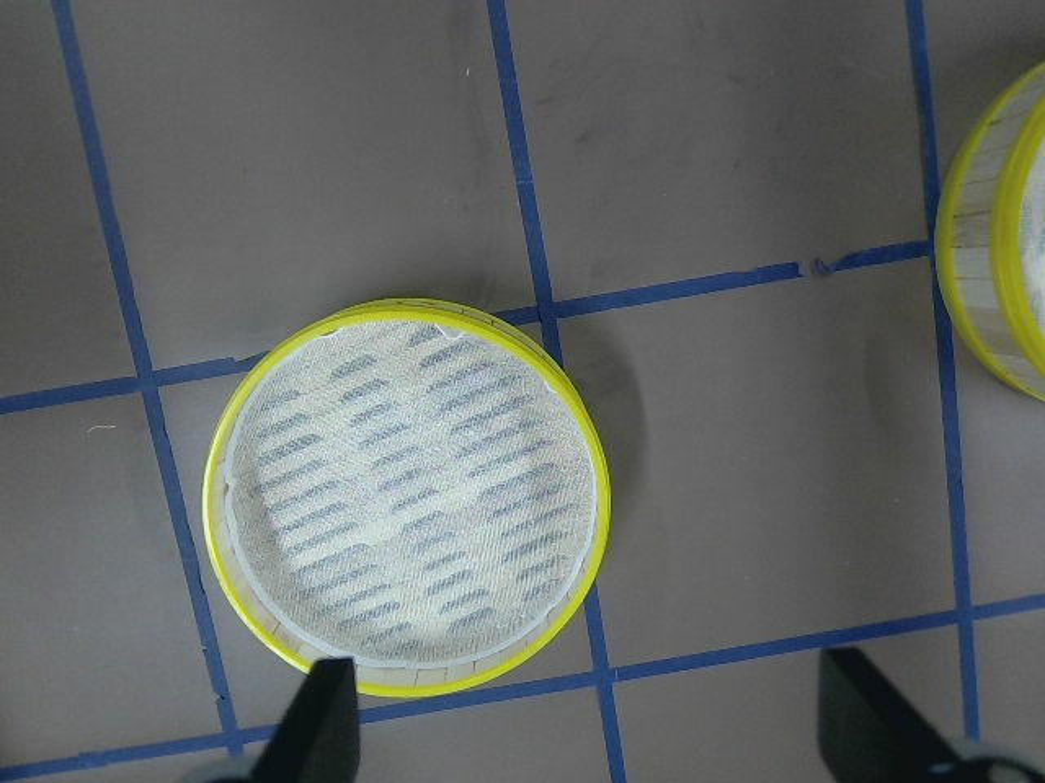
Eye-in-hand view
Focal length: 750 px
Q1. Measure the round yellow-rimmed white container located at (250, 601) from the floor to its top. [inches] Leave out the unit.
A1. 2.4

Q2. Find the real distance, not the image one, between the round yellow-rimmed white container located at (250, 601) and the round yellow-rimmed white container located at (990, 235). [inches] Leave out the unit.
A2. 17.9

